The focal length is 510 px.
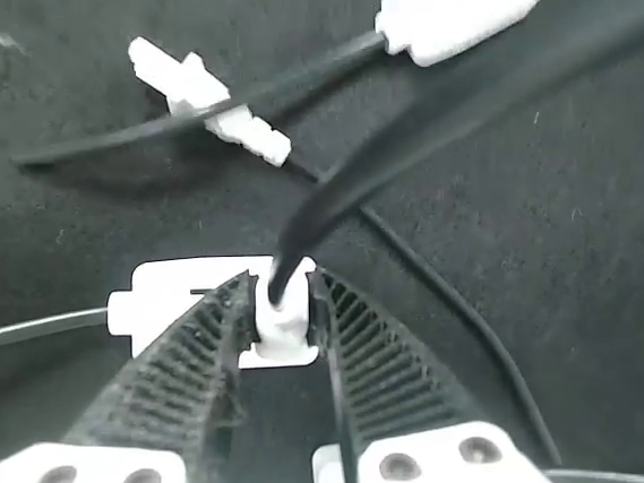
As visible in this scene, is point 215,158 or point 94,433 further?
point 215,158

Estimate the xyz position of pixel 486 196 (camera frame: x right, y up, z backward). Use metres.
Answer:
(0.054, 0.015, -0.168)

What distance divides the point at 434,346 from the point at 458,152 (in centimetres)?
6.3

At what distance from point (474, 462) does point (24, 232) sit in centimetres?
13.9

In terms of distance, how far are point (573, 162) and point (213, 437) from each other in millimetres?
145

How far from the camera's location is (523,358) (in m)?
0.162

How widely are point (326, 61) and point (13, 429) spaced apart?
14.1 centimetres

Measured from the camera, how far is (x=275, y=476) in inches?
5.96

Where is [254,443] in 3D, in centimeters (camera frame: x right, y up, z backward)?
(-2.0, -5.9, -15.2)

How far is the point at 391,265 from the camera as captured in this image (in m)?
0.162

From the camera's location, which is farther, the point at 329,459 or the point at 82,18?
the point at 82,18

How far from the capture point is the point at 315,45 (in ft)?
0.556

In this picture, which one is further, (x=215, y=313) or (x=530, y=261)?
(x=530, y=261)

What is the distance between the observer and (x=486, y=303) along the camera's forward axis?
0.164m

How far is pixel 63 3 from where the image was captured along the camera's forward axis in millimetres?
163

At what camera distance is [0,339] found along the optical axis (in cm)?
14.9

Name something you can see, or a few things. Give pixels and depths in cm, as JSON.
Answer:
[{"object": "white outlet socket", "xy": [169, 299], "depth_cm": 13.4}, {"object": "white two-prong plug", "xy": [283, 318], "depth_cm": 12.2}]

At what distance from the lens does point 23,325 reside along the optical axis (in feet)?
0.493
